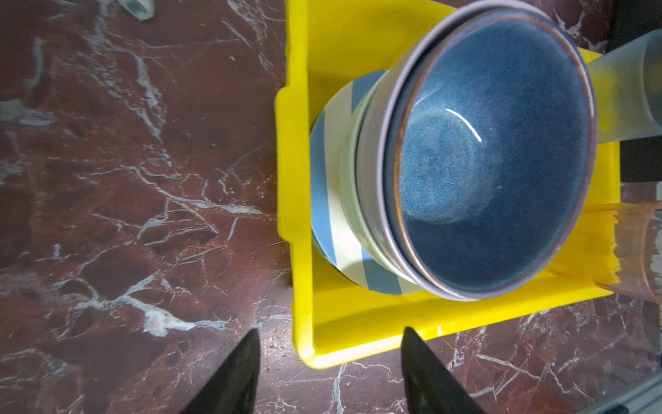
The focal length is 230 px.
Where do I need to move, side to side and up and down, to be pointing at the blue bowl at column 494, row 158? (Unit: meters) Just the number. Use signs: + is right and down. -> (0.125, -0.040)
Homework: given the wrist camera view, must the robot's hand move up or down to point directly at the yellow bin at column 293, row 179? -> up
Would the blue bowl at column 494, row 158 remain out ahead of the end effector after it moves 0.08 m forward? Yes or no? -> Yes
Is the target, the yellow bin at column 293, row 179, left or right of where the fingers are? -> left
